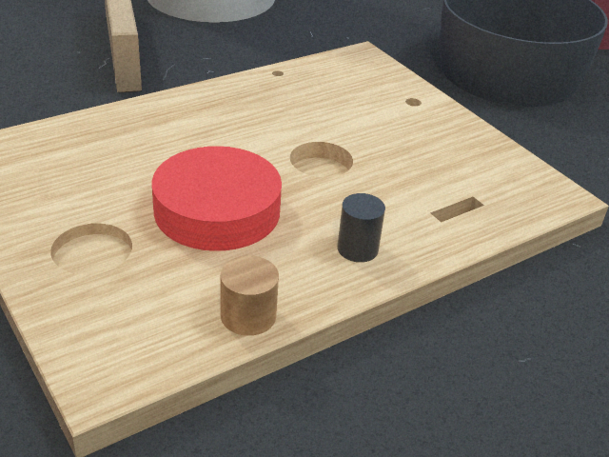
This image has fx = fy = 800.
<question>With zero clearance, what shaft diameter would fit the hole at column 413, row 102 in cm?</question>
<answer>0.7</answer>
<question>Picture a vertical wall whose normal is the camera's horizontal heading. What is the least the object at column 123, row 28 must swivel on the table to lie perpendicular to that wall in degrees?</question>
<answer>17</answer>
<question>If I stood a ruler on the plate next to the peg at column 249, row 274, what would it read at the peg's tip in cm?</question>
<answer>1.6</answer>
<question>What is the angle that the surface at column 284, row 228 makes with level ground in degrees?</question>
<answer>0</answer>
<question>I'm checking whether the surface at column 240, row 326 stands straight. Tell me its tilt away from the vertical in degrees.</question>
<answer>0</answer>
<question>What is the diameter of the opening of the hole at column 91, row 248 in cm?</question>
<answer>2.5</answer>
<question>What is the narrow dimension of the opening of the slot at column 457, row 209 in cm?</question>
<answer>0.6</answer>
